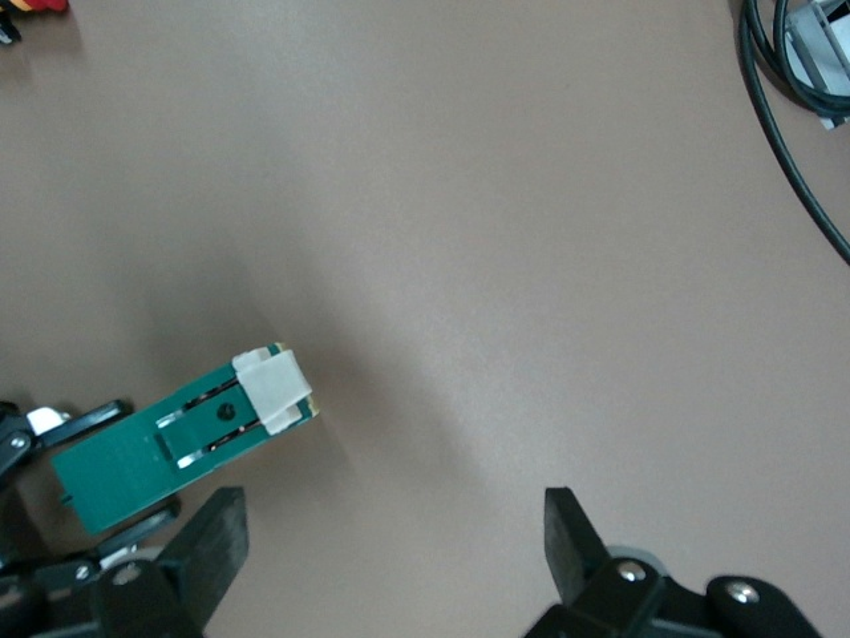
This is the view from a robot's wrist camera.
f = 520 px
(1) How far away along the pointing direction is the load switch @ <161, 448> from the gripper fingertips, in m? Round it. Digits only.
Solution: 0.08
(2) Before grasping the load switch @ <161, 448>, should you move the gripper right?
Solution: no
